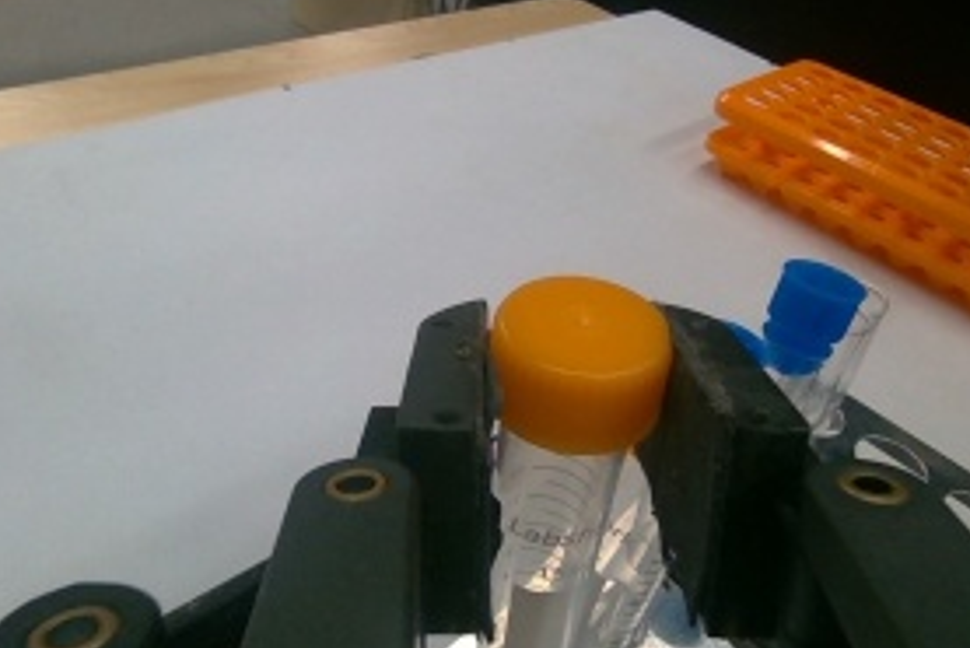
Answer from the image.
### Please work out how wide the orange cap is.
Approx. 0.8 in.

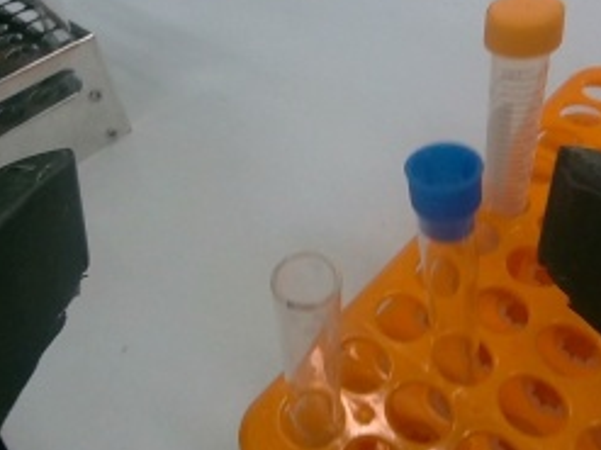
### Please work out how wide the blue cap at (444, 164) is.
Approx. 0.6 in.

